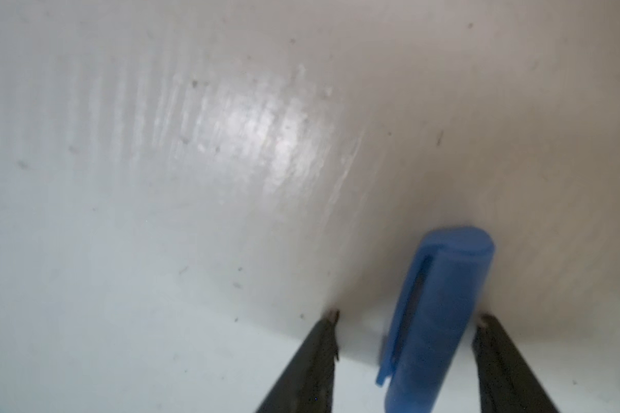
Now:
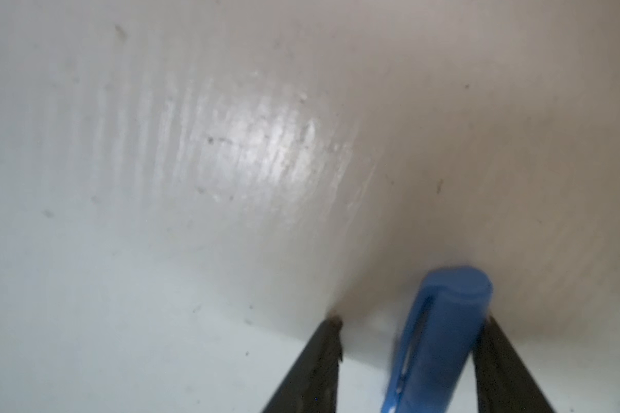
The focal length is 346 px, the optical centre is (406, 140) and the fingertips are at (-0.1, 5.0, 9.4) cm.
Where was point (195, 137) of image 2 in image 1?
[178, 79]
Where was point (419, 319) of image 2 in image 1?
[417, 280]
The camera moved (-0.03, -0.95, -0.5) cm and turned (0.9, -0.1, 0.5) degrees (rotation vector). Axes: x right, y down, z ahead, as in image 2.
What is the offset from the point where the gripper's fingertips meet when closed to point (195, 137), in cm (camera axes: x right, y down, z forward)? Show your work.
Match in image 1: (178, 79)
Lens distortion: small
Corrected for the turn = (178, 79) rotated by (-0.9, 0.1, -0.5) degrees = (179, 87)
Disparity in y = 87 - 137 = -50 px
Pixels from centre = 87 - 140 = -53 px
Depth = (focal length · move down - pixels from centre · move ahead) / disparity = (346 · (-0.95) - (-53) · (-0.5)) / (-50) = (-328.7 - 26.5) / (-50) = -355.2 / (-50) = 7.1 cm
Right of the camera = (x - centre x) · depth / focal length = (195 - 406) · 7.1 / 346 = -4.3 cm
Down from the camera = (y - centre y) · depth / focal length = (137 - 140) · 7.1 / 346 = -0.1 cm
From the fingertips = (right, down, depth) - fingertips = (-4.3, -0.1, 7.1) - (-0.1, 5.0, 9.4) = (-4.2, -5.1, -2.3) cm
Is that point where the fingertips would close? no
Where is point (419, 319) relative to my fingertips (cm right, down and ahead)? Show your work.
Match in image 1: (417, 280)
Lens distortion: small, but non-square pixels can throw off triangulation
Estimated depth ≈ 9.2 cm
Right of the camera ≈ 0.3 cm
Down from the camera ≈ 4.5 cm
From the fingertips = (right, down, depth) - fingertips = (0.3, 4.5, 9.2) - (-0.1, 5.0, 9.4) = (0.4, -0.5, -0.2) cm
Is that point where the fingertips would close? yes
